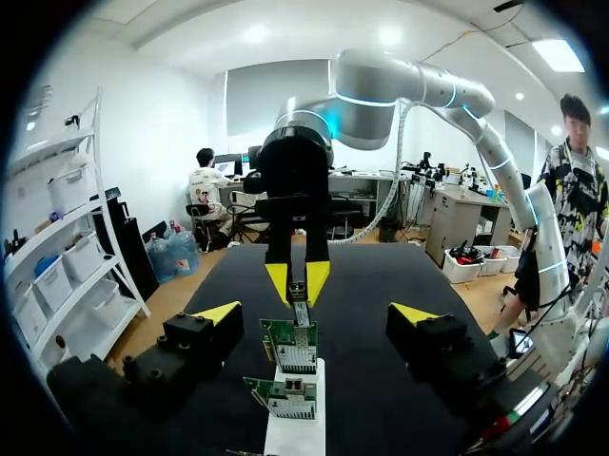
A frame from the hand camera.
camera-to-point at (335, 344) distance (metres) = 0.33
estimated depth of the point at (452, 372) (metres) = 0.04
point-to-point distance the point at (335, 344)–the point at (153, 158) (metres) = 2.58
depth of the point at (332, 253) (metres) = 0.64
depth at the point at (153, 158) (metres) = 1.67
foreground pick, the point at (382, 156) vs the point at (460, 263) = point at (460, 263)
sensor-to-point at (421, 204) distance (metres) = 2.36
